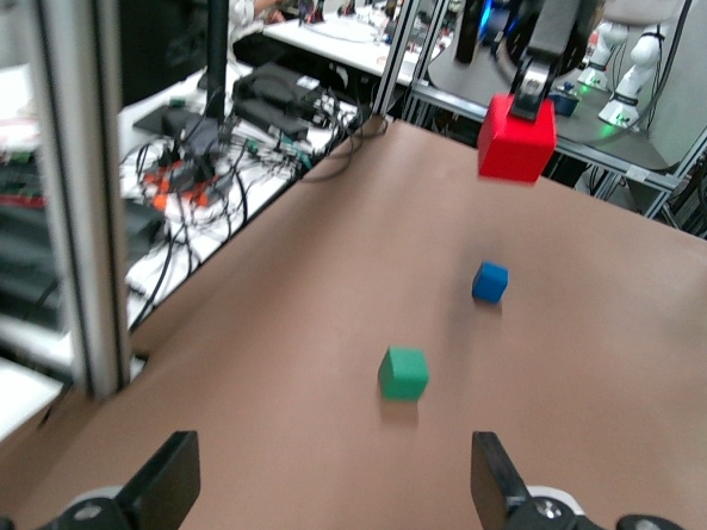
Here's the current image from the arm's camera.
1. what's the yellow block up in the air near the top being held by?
that block is red, not yellow; a dark gripper holds it
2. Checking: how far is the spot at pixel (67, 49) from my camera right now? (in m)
0.288 meters
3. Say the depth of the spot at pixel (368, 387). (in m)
0.620 meters
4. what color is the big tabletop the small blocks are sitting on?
brown
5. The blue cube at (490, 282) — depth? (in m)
0.832 meters
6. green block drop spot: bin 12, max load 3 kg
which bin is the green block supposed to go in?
the green block goes in bin 12.
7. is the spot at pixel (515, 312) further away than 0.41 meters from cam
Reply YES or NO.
YES
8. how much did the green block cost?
can't tell from the photo
